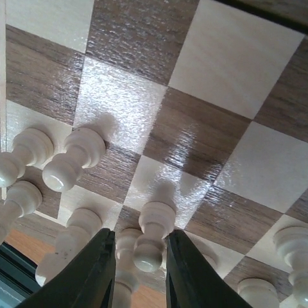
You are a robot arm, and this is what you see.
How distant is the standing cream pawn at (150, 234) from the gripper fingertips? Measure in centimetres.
0.6
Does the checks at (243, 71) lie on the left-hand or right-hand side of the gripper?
right
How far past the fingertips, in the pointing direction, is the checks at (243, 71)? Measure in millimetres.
10
